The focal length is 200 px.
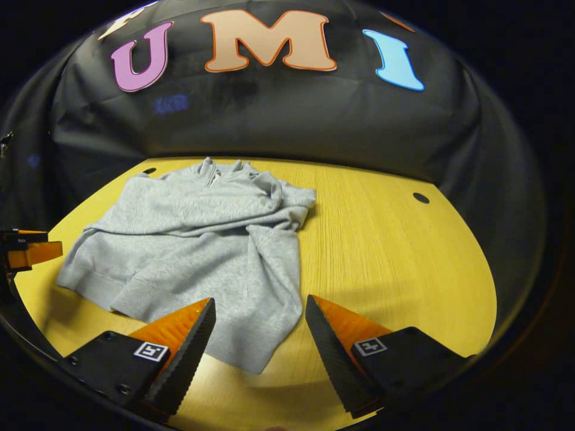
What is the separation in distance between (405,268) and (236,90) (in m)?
0.594

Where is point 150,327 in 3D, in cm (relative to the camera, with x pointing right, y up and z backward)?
(-7.9, -7.7, -7.4)

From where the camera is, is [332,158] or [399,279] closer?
[399,279]

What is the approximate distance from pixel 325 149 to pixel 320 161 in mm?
49

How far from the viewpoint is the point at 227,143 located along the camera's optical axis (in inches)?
20.66

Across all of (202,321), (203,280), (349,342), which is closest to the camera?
(349,342)

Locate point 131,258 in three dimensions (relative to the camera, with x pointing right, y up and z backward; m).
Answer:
(-0.232, -0.075, -0.212)

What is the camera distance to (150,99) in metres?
0.375

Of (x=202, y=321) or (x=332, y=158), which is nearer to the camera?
(x=202, y=321)

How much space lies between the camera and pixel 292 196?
13.30 inches

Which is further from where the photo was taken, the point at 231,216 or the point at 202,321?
the point at 231,216

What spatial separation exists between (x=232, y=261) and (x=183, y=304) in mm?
93

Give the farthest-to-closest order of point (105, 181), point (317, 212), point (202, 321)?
point (105, 181) > point (317, 212) > point (202, 321)

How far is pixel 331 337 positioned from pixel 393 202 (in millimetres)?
419

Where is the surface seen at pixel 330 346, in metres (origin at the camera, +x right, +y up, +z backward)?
(0.028, -0.083, -0.083)

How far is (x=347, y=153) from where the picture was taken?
52.0 cm

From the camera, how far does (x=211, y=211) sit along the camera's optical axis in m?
0.270

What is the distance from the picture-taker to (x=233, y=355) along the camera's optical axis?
135mm

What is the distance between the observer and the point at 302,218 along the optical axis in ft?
1.002

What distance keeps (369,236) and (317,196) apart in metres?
0.151

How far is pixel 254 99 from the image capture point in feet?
1.395

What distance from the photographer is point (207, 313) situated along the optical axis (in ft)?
0.363

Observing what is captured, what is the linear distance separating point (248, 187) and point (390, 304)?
0.353 m
